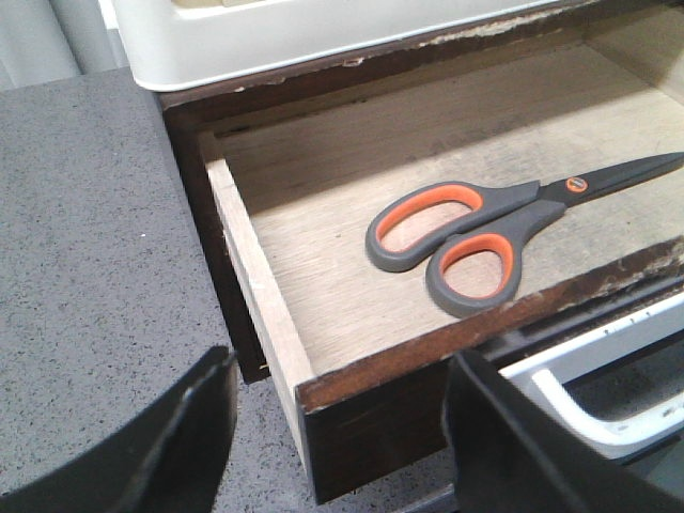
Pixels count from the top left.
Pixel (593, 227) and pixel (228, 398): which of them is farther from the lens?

Pixel (593, 227).

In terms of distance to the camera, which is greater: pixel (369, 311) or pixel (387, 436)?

Pixel (369, 311).

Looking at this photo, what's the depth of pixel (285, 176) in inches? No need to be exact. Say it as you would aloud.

Twelve inches.

